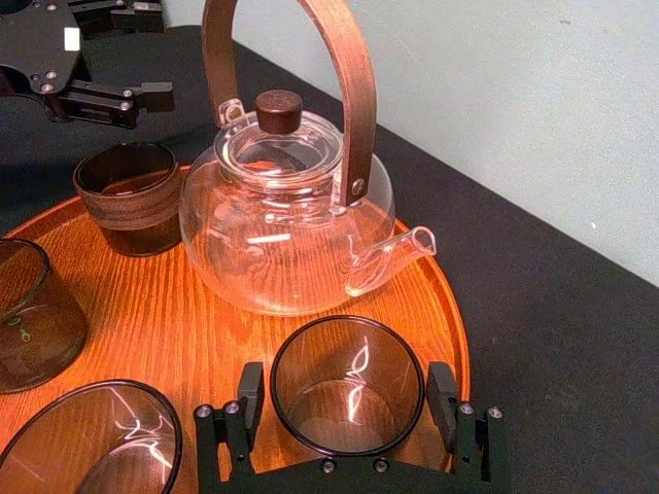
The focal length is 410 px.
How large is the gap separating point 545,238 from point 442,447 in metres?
0.207

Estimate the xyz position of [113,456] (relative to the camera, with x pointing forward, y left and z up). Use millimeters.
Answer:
(201, 109, -102)

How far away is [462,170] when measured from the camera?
403 mm

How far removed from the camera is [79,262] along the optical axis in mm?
295

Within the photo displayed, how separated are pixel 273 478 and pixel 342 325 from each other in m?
0.078

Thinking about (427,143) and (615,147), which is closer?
(615,147)

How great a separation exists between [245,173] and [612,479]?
0.247 m

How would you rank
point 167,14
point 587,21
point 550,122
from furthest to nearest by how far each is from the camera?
point 167,14 > point 550,122 > point 587,21

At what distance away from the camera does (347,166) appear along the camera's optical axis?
7.72 inches

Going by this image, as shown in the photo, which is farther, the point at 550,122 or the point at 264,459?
the point at 550,122

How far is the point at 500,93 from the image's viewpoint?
1.103 ft

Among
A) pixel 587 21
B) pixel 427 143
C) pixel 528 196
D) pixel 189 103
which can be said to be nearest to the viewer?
pixel 587 21

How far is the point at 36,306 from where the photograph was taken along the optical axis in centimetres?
20.5

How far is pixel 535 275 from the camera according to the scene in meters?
0.302

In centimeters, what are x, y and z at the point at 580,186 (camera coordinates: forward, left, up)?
(31.6, -19.5, 5.2)

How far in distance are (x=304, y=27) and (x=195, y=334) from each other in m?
0.425

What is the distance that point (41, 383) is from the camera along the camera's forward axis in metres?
0.227

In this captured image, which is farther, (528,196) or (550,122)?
(528,196)

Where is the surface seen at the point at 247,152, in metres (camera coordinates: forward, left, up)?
(0.234, 0.049, 0.058)

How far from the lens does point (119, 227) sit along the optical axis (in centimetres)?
27.6

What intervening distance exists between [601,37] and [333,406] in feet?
0.944

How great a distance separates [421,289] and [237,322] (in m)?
0.127

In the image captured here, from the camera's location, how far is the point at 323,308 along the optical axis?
0.834ft
